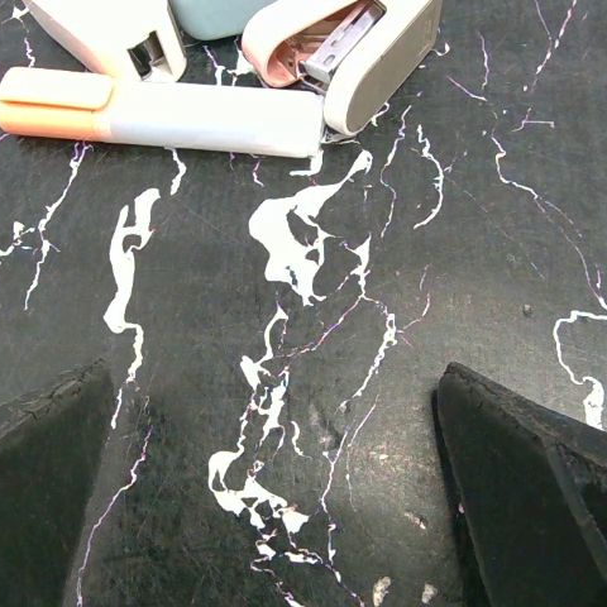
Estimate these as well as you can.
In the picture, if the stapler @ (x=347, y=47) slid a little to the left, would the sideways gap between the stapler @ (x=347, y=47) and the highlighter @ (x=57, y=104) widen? no
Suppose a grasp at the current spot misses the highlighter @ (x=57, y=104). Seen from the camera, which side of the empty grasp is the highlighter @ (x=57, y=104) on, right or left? left
